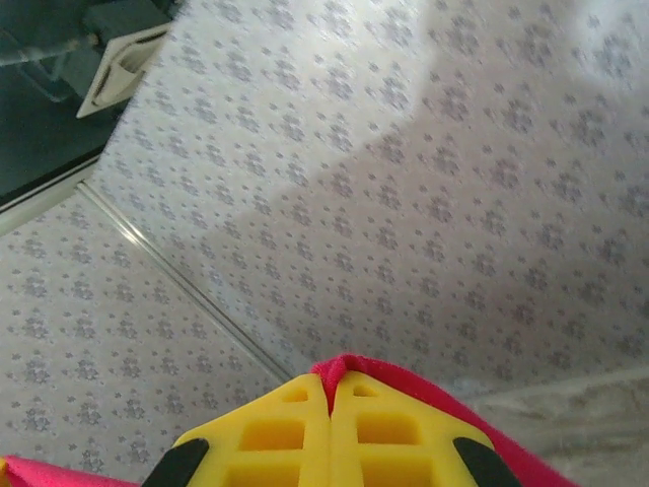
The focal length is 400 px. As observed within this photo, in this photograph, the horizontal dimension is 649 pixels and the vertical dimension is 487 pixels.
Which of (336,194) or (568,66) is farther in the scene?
(336,194)

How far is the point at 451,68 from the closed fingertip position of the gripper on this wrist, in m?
0.540

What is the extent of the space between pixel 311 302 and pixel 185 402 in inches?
14.79

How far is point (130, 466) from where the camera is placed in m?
0.789

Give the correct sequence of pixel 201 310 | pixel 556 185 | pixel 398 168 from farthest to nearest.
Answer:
pixel 201 310
pixel 398 168
pixel 556 185

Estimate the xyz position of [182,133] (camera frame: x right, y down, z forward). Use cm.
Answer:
(-27.8, -21.4, 76.2)

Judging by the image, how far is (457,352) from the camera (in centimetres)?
83.0

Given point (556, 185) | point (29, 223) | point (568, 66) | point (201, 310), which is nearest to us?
point (568, 66)

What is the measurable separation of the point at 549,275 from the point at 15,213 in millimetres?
1049

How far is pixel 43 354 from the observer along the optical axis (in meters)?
0.769

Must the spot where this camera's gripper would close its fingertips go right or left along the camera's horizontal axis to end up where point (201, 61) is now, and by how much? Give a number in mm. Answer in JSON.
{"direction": "left", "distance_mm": 209}

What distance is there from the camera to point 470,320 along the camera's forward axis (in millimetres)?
767

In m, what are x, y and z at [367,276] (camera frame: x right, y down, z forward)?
(0.084, 0.066, 0.801)

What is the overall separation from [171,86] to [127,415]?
66.8cm

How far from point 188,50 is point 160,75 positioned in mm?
85

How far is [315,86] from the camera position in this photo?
2.008ft

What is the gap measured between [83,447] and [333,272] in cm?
58.8

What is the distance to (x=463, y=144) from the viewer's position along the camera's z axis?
1.909ft

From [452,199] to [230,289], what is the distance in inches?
23.56

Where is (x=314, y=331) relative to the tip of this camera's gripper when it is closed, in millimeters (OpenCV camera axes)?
(-28, 178, 875)

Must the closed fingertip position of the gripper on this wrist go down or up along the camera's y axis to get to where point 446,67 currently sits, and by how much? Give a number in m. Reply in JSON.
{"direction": "up", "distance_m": 0.273}

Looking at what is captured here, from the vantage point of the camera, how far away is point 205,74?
0.669 meters

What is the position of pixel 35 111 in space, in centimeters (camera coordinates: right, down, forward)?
(-260.6, -119.5, 352.2)

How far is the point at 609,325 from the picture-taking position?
662 mm

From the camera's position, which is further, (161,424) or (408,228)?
(161,424)

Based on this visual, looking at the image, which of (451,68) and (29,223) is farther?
(29,223)

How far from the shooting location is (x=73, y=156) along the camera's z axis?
141.25 inches
